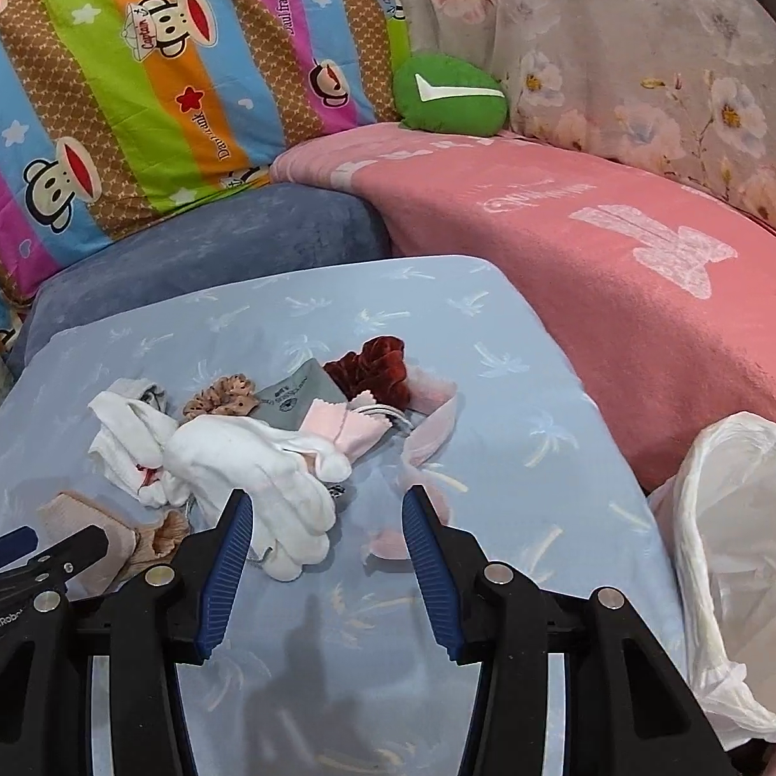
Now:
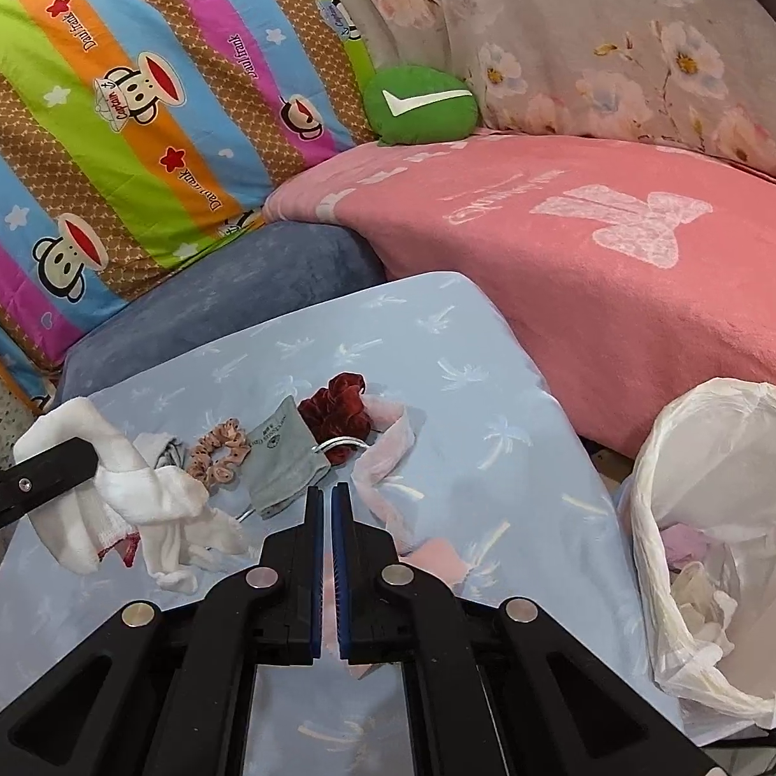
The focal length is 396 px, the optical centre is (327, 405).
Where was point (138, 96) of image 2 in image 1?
[169, 29]
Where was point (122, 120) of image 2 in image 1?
[147, 49]
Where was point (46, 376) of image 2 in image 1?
[15, 308]
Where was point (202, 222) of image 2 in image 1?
[207, 169]
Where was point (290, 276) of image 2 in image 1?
[294, 237]
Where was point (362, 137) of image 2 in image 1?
[384, 116]
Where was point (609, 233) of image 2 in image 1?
[648, 253]
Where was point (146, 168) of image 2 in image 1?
[160, 104]
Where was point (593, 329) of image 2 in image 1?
[620, 342]
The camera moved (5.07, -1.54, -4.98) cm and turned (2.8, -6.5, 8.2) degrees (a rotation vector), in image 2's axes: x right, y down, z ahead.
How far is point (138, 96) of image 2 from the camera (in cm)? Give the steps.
Same point in image 1: (169, 29)
Lens distortion: too large to triangulate
Depth by eye ≈ 65.3 cm
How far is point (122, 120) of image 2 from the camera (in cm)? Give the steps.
Same point in image 1: (147, 49)
Lens distortion: too large to triangulate
Depth by eye ≈ 66.8 cm
